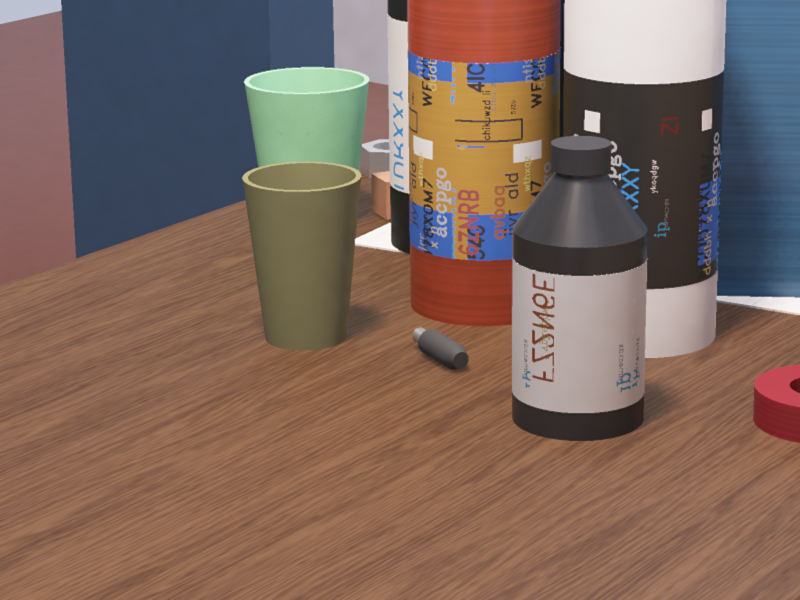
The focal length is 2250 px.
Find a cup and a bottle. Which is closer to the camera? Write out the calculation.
Cup: pixel (303, 250), depth ≈ 124.2 cm
Bottle: pixel (579, 302), depth ≈ 110.6 cm
Compare the depths: 110.6 < 124.2
Closer: bottle
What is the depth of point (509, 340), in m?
1.279
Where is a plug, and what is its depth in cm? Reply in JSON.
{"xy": [441, 348], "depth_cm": 123.1}
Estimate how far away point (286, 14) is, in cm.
355.2
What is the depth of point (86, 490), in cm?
107.4
